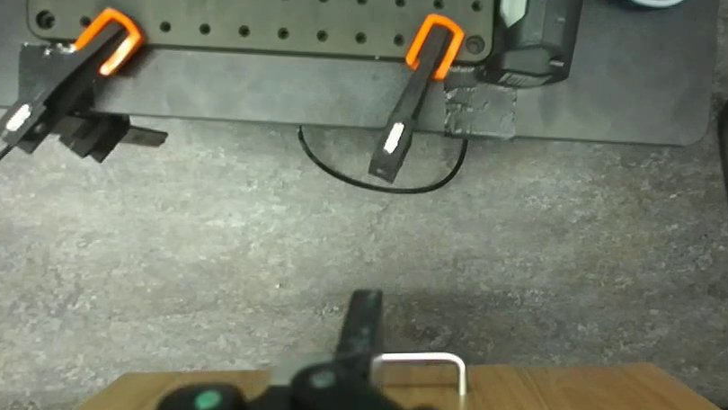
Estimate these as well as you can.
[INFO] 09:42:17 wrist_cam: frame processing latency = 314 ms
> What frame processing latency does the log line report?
314 ms
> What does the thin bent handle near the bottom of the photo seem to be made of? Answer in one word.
Metal
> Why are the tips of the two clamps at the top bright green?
The clamp tips are actually orange, not green.
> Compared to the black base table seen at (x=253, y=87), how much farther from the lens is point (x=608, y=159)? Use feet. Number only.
2
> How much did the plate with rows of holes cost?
Can't tell from the photo.
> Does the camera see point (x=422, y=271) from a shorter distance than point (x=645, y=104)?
no
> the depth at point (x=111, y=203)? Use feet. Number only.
4
